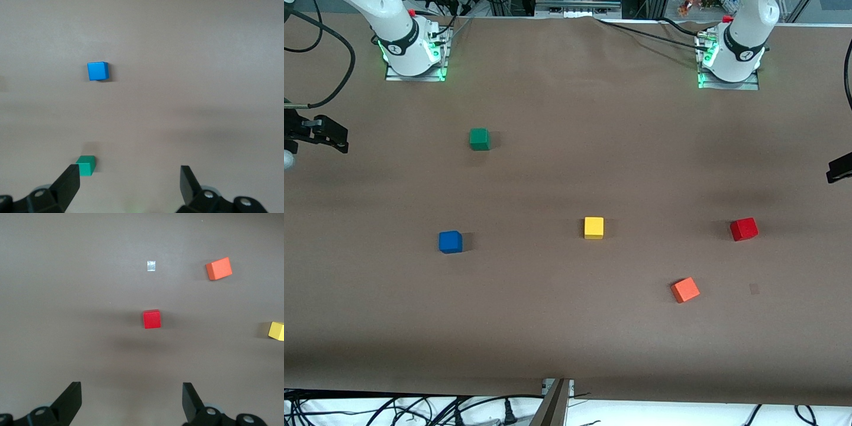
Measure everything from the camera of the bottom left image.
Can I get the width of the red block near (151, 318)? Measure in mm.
52mm
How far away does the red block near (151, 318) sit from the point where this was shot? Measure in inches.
20.3in
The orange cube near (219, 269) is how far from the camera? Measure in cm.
47.5cm
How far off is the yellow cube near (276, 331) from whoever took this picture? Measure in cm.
53.3cm
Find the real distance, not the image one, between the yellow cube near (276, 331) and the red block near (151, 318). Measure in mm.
395mm
